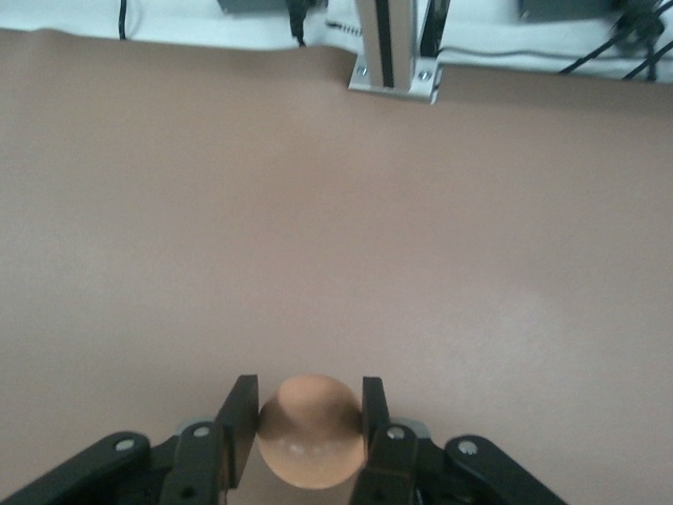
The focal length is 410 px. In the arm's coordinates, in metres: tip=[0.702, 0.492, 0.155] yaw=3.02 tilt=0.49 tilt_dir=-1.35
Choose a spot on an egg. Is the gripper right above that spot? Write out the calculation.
Egg: pixel (309, 428)
Spot straight below the gripper: (312, 402)
Gap right in the picture: about 0.001 m
Gap up in the picture: about -0.009 m
Picture right, in the arm's axes = (cos(yaw), sin(yaw)) = (cos(3.02), sin(3.02)) = (-0.993, 0.121)
Picture up, in the arm's axes = (-sin(yaw), cos(yaw)) = (-0.121, -0.993)
Move = gap right * picture right + gap up * picture up = 0.001 * (-0.993, 0.121) + (-0.009) * (-0.121, -0.993) = (0.000, 0.009) m
New position = tip + move = (0.702, 0.492) + (0.000, 0.009) = (0.702, 0.501) m
Length of the move = sqrt(0.000^2 + 0.009^2) = 0.009 m
Lined up (within 0.02 m)? 0.009 < 0.02, so yes
